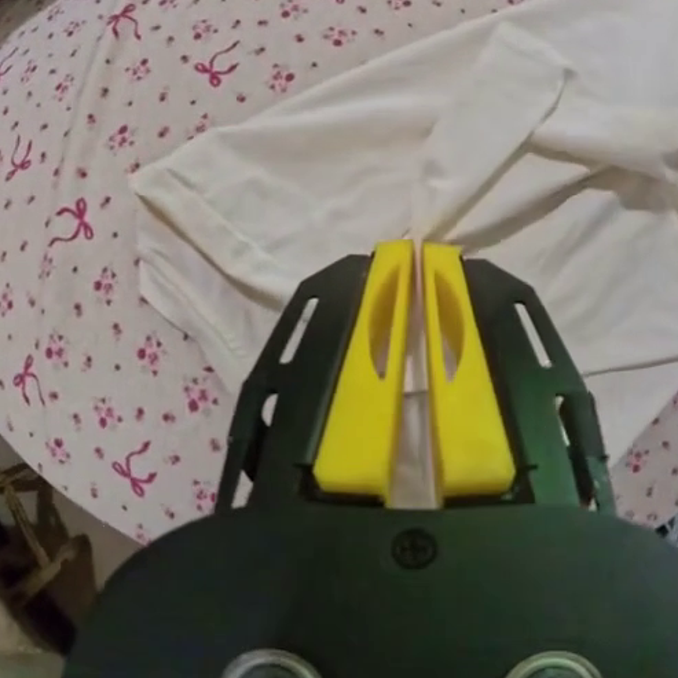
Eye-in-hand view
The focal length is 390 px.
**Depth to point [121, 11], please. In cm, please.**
Approximately 16.9 centimetres.

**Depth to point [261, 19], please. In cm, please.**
Approximately 17.4 centimetres.

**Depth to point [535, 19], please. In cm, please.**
Approximately 16.4 centimetres.

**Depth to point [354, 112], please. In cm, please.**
Approximately 17.3 centimetres.

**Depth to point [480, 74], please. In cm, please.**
Approximately 16.6 centimetres.

